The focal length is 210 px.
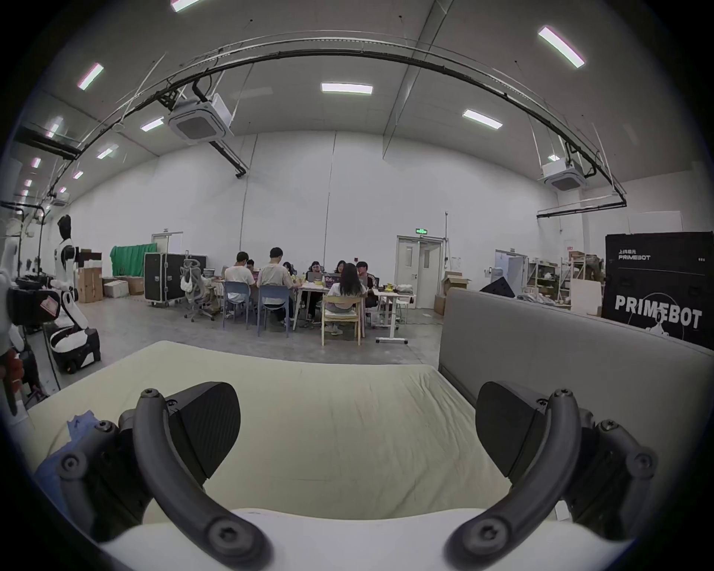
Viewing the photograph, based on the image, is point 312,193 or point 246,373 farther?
point 312,193

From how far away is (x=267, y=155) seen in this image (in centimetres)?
549.0

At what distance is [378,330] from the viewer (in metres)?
3.860

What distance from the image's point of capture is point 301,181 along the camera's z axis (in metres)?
5.675

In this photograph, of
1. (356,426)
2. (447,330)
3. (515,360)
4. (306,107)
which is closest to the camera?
(515,360)

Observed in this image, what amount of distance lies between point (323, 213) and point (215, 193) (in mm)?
3773

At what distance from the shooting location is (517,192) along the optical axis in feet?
20.534

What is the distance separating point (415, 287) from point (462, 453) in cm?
606.4

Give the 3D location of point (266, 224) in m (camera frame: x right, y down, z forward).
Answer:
(-2.660, -1.813, 5.708)

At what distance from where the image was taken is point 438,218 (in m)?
6.115

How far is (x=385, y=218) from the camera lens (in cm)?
598.3

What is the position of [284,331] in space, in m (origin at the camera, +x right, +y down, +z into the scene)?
(-1.212, 0.767, 3.373)

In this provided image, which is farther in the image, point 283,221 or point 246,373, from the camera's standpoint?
point 283,221

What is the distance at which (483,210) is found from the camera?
244.73 inches

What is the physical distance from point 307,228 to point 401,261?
2936mm

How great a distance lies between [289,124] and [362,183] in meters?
3.080

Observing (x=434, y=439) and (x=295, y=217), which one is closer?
(x=434, y=439)

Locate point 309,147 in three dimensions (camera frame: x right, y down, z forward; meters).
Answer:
(-1.473, -4.308, 5.584)

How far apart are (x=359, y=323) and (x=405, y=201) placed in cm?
450.9

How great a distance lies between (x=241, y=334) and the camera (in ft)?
9.723

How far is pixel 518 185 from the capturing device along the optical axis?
6.241 m

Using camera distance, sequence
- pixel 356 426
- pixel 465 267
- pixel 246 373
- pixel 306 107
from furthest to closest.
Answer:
pixel 465 267 → pixel 306 107 → pixel 246 373 → pixel 356 426

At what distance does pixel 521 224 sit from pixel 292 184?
27.530 feet
